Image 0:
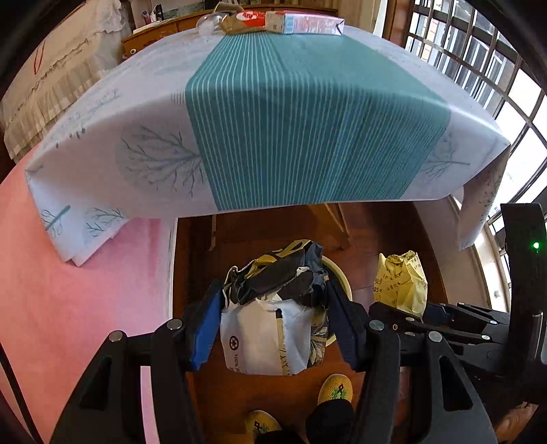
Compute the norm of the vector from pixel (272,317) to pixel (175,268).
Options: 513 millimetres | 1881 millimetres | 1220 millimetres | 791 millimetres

513 millimetres

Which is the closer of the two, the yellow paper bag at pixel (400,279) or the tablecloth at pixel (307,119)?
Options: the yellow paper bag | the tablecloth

the tablecloth

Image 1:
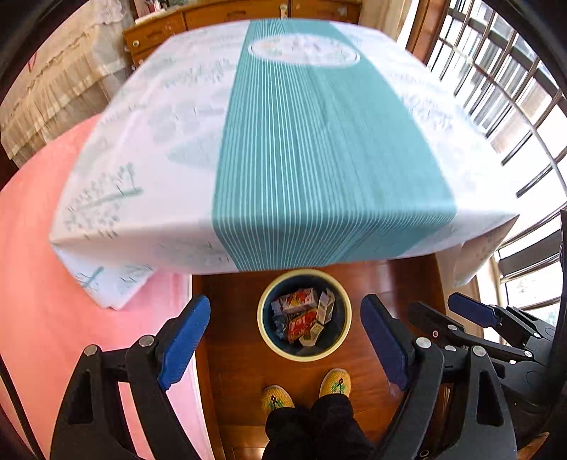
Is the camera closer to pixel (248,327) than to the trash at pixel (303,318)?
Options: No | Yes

No

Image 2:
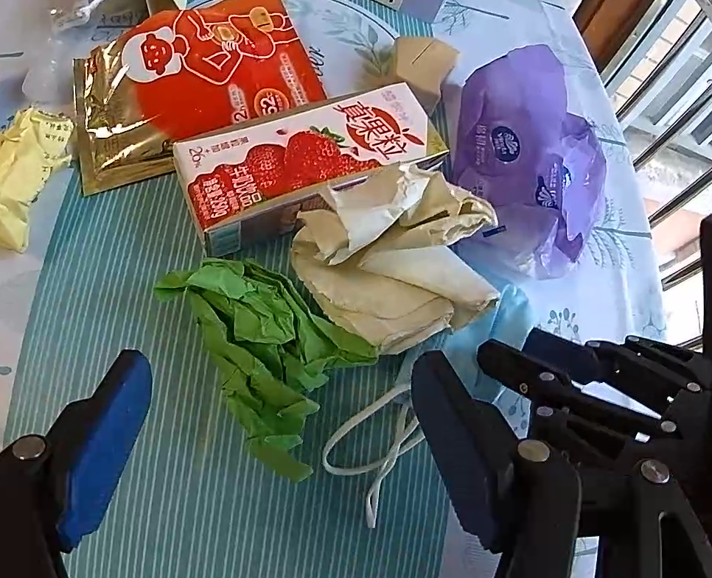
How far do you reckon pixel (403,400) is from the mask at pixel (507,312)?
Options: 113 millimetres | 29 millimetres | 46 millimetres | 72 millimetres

72 millimetres

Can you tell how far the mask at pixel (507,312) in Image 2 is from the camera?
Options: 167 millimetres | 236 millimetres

236 millimetres

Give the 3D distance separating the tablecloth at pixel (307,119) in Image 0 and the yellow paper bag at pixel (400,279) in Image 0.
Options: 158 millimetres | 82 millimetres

158 millimetres

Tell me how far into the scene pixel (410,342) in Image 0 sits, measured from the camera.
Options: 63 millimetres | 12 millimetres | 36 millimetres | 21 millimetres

63 millimetres

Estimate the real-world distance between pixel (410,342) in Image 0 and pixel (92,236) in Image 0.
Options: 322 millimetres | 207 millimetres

322 millimetres

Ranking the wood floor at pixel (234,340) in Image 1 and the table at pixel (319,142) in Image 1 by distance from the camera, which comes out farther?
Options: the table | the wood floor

the wood floor

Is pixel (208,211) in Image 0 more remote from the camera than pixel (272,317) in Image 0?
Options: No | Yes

Yes

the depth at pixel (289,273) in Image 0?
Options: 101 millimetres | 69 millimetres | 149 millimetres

101 millimetres

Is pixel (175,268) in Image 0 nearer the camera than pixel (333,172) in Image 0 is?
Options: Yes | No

No

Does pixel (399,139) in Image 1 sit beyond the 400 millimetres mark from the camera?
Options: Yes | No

No

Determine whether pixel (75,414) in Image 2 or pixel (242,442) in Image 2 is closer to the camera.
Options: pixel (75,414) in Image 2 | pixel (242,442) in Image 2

pixel (75,414) in Image 2

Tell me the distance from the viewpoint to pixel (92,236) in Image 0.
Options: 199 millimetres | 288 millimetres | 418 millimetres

199 millimetres

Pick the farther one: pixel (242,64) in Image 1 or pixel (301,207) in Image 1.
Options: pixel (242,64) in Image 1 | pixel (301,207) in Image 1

pixel (242,64) in Image 1

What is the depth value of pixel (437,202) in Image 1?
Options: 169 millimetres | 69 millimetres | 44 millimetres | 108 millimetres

169 millimetres

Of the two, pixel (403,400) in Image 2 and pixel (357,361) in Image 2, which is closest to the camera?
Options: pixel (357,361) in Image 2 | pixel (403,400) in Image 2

pixel (357,361) in Image 2

